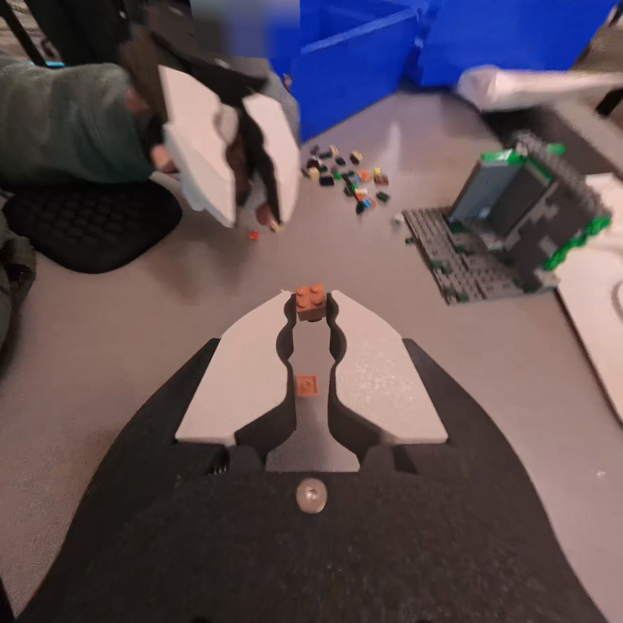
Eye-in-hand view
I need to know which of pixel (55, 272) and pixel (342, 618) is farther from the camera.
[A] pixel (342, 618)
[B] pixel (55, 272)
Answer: B
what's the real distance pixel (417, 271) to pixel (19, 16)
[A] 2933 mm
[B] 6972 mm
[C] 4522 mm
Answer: C
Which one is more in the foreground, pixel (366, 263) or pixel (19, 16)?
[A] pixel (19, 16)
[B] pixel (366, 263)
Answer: B
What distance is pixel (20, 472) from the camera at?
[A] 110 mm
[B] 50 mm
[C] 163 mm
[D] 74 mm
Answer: C
